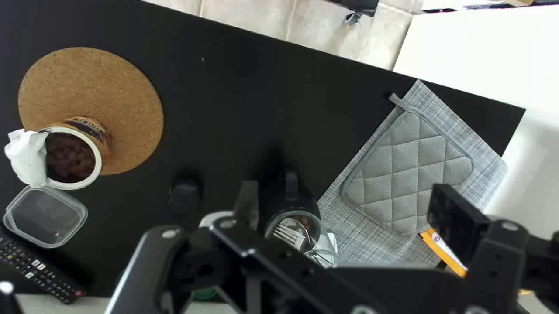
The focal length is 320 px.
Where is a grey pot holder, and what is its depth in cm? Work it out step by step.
Location: (428, 151)
Opposite edges: (389, 228), (459, 117)
Apparent size = √((459 - 389)² + (228 - 117)²) = 131 px
Real size ≈ 24.1 cm
Distance from the camera = focal length · real size / apparent size = 320 · 24.1 / 131 = 58.9 cm
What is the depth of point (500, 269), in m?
0.086
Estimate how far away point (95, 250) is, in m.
0.546
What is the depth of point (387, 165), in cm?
57.2
